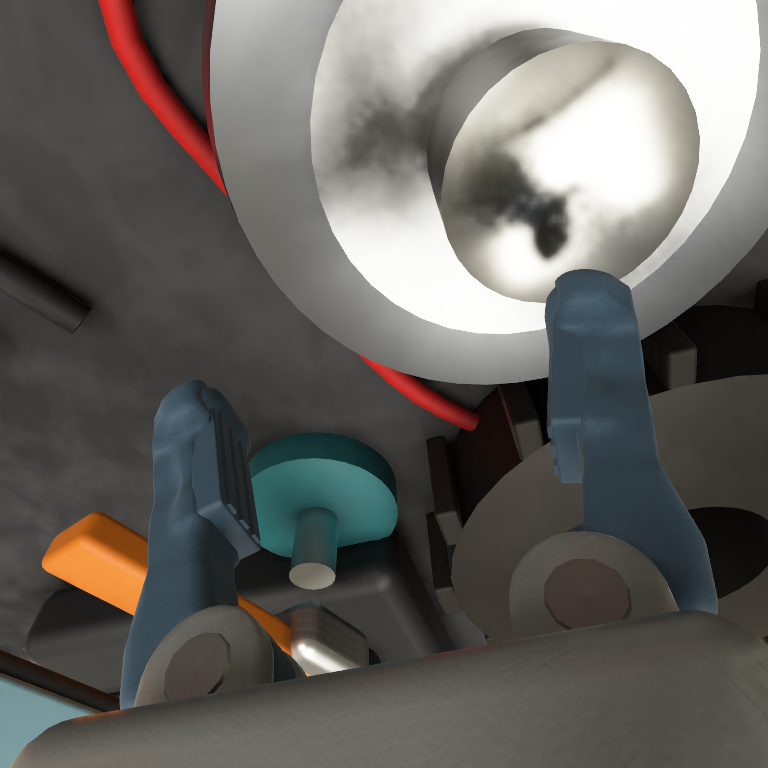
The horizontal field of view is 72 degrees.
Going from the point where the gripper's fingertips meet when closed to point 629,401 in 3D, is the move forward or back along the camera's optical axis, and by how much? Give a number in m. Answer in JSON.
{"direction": "back", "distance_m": 0.040}

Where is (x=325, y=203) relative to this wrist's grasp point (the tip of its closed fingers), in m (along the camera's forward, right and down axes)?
(0.032, -0.017, -0.048)

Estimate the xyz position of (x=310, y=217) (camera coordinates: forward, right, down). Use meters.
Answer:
(0.162, -0.022, -0.051)

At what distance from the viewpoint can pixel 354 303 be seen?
18.1cm

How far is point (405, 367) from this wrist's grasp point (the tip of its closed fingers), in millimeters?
78

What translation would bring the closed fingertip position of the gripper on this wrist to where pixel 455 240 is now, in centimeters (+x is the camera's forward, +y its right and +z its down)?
(0.1, 1.7, -2.9)

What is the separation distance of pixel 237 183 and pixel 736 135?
5.58 inches

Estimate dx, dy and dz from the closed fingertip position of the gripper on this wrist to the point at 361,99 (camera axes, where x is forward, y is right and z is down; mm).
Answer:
(16, -6, -70)

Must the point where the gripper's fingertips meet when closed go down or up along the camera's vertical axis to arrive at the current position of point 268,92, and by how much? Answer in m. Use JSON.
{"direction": "up", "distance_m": 0.074}

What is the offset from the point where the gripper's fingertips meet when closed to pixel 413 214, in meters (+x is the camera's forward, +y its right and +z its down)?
(0.035, 0.009, -0.046)

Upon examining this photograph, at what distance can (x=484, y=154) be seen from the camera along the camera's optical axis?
111 millimetres

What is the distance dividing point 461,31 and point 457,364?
0.345 ft

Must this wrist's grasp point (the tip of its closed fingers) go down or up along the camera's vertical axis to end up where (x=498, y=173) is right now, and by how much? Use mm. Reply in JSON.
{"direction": "up", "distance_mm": 40}

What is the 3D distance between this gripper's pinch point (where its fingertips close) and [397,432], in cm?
20.2

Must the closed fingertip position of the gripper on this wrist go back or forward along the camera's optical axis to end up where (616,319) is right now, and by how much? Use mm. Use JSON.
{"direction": "back", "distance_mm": 27}

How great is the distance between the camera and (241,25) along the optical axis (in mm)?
135

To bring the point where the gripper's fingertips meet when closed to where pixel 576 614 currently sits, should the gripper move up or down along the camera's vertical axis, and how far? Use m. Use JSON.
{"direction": "down", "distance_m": 0.030}

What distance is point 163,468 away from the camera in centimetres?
10.7

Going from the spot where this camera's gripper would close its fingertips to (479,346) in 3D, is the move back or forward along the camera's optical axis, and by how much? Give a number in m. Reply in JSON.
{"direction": "forward", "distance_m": 0.070}

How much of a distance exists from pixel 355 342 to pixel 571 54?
11.3 cm
